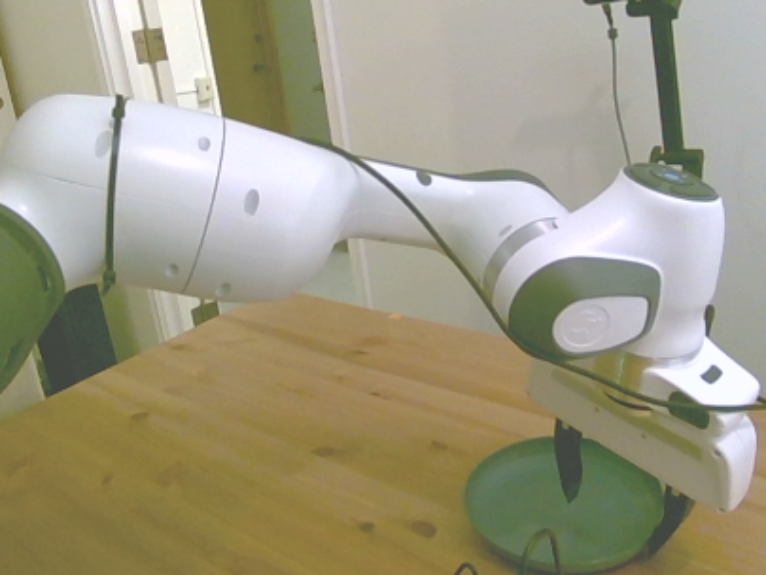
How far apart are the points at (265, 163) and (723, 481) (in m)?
0.42
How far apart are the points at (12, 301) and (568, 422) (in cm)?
49.4
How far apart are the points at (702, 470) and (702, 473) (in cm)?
0.3
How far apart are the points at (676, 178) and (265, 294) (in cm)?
29.4
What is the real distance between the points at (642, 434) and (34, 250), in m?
0.48
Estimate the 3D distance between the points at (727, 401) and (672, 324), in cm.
6.8
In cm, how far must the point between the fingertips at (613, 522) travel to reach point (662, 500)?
8.3
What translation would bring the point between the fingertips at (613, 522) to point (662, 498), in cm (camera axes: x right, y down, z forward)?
2.0, -4.9, -6.6
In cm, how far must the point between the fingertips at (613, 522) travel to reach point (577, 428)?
10.1
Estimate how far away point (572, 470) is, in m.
0.68
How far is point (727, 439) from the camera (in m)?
0.54
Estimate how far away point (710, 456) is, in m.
0.55
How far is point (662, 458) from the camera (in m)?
0.59
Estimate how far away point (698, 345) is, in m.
0.55
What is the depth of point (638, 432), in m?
0.60
